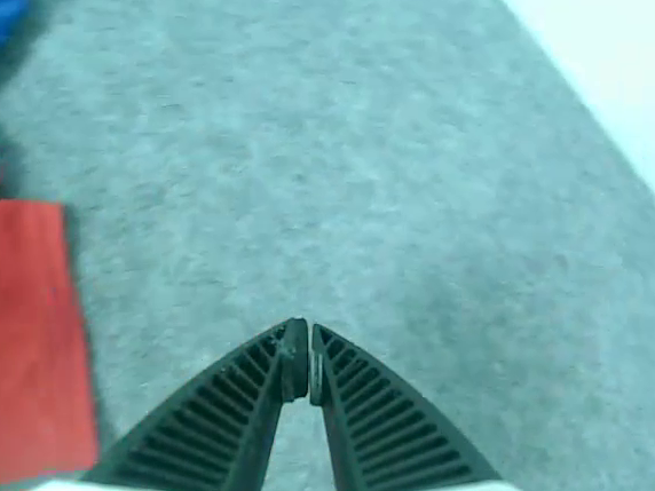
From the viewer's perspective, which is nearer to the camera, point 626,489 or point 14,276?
point 14,276

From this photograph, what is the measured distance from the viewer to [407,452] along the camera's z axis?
0.289 ft

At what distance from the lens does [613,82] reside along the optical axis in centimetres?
34.9

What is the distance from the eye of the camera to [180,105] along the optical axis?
0.294 meters

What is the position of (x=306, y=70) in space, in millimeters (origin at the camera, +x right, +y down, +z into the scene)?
(-13, -106, 314)

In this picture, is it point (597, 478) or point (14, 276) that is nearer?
point (14, 276)

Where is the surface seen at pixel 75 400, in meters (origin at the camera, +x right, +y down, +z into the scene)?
(-0.124, 0.076, 0.257)

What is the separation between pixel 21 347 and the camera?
0.249 meters

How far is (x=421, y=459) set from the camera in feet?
0.281

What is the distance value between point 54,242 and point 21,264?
0.018 m

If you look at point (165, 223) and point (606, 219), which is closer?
point (165, 223)

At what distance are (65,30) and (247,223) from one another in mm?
141

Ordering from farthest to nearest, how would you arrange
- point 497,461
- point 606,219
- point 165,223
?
point 606,219
point 497,461
point 165,223

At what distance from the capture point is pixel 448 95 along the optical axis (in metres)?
0.336

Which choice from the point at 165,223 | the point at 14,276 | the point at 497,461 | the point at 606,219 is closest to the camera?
the point at 14,276

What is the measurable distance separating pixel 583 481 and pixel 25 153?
1.253 feet

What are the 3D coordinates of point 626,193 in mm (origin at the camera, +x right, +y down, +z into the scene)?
(213, -37, 363)

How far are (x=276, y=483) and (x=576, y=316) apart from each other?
0.219 metres

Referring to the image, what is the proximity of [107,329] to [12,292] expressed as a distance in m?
0.047

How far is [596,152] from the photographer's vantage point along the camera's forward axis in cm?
36.0

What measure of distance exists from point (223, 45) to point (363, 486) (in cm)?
27.8

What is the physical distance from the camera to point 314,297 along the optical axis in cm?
30.0

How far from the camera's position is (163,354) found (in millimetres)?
277
